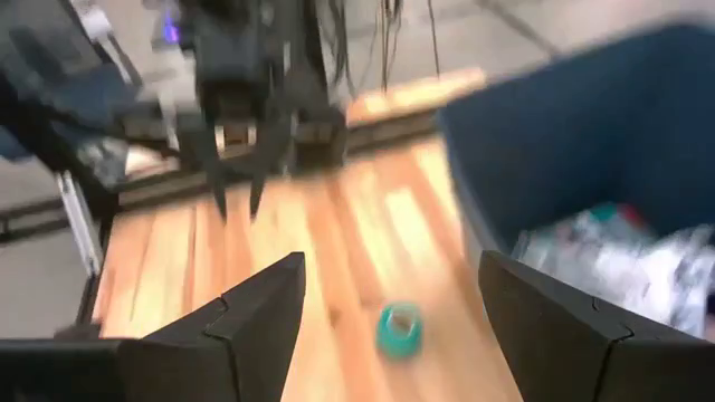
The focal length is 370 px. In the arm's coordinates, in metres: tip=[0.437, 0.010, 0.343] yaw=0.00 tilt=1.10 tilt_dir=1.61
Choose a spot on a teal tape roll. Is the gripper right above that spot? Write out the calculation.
Teal tape roll: pixel (398, 327)
Where the gripper would land: below the picture
Offset right in the picture ≈ 0.014 m
Offset up in the picture ≈ 0.112 m
Picture right, in the arm's axes = (cos(yaw), sin(yaw)) = (cos(0.00), sin(0.00)) = (1.000, 0.000)
Picture up, in the arm's axes = (-sin(yaw), cos(yaw)) = (0.000, 1.000)
Move = offset right × picture right + offset up × picture up = 0.014 × (1.000, 0.000) + 0.112 × (0.000, 1.000) = (0.014, 0.112) m
New position = tip + move = (0.437, 0.010) + (0.014, 0.112) = (0.451, 0.122) m
Distance to move = √(0.014² + 0.112²) = 0.113 m
Lined up (within 0.02 m)? 0.113 ≥ 0.02, so no
